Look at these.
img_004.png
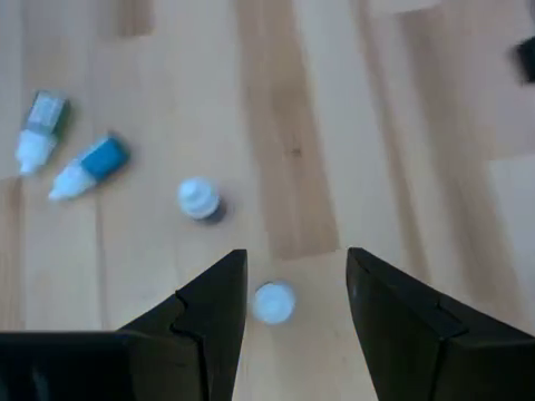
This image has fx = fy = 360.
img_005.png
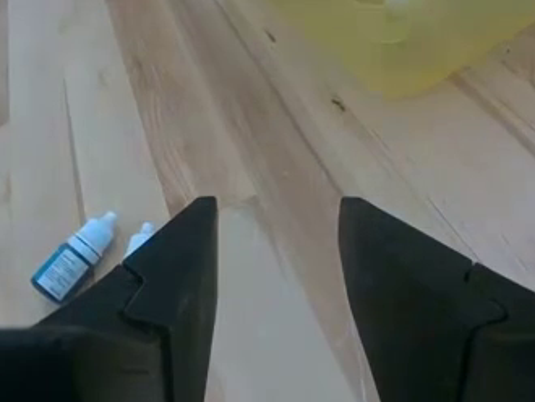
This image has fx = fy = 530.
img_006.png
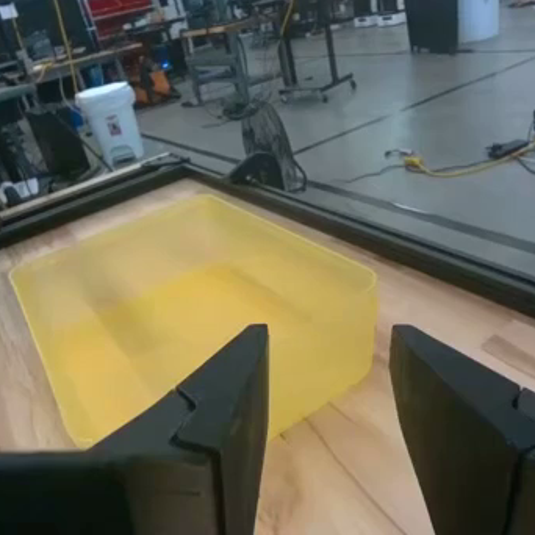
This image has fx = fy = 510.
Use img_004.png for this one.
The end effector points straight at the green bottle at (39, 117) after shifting 136 millimetres left and 33 millimetres up.
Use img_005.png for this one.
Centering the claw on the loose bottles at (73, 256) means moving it 83 millimetres left and 87 millimetres down.
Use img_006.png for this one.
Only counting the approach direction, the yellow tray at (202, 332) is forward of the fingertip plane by 257 millimetres.
